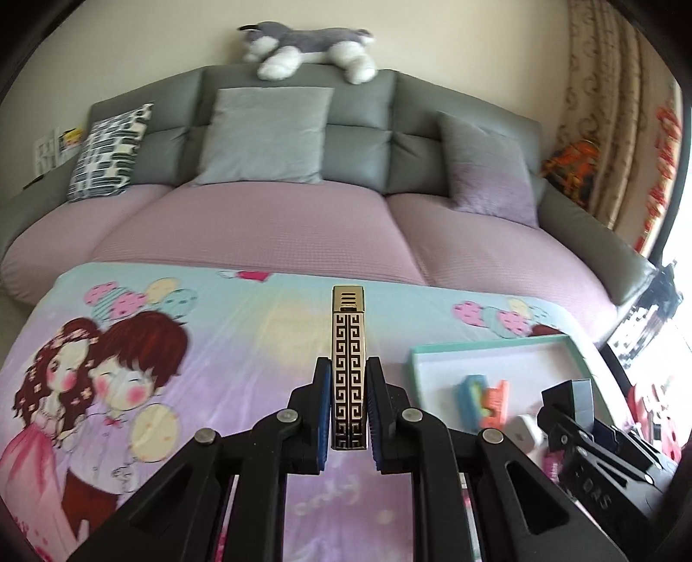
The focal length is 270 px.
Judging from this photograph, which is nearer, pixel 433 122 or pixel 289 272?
pixel 289 272

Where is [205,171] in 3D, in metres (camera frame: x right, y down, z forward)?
(-0.420, -0.382, 0.658)

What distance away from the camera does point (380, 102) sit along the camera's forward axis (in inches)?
31.81

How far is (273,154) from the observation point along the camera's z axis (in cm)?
68.1

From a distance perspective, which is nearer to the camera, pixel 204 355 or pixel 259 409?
pixel 259 409

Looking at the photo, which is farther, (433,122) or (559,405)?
(433,122)

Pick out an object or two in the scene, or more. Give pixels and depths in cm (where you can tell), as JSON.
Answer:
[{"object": "cartoon-printed cloth", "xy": [172, 346], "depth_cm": 26.0}, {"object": "sofa", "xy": [302, 225], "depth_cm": 53.0}, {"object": "plush husky", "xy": [307, 47]}]

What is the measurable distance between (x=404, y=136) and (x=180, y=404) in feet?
3.355

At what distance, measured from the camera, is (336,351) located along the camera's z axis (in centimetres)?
11.8

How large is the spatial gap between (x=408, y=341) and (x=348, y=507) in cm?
20.7

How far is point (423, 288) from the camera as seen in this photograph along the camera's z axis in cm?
41.4

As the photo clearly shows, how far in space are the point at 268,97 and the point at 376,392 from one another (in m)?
0.924

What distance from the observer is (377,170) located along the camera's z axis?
2.835 feet

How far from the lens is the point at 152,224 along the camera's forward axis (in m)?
0.487

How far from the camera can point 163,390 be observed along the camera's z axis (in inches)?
8.61

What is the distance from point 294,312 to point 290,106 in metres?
0.720

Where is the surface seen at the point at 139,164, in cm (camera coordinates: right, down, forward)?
(-80.1, -52.0, 70.6)

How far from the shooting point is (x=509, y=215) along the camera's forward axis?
2.536ft
